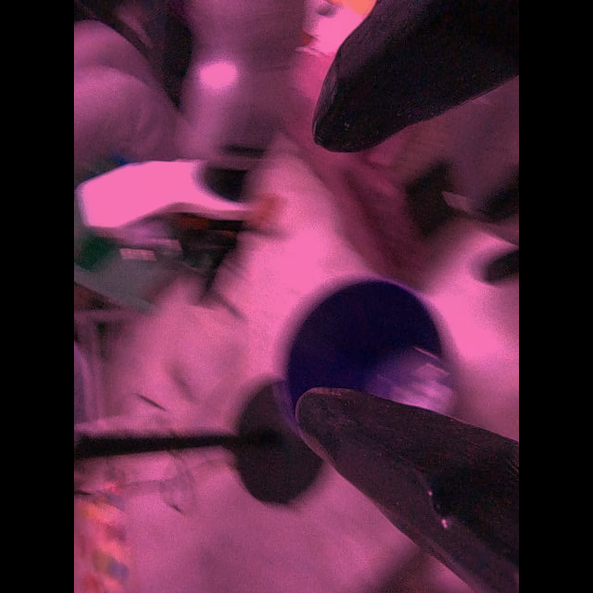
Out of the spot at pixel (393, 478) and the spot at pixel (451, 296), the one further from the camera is the spot at pixel (451, 296).
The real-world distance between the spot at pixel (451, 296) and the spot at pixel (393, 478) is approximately 80.2 centimeters.
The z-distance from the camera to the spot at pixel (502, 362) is 71.2 centimeters.
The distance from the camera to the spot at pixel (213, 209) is 24.3 centimeters.
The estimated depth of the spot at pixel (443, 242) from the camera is 84.4 centimeters.
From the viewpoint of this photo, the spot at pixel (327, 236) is 98.5 centimeters away.
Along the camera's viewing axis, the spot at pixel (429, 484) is 5.5 centimeters out.
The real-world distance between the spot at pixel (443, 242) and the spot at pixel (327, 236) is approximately 28.6 centimeters.
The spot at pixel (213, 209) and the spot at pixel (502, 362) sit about 67.1 centimeters from each other.
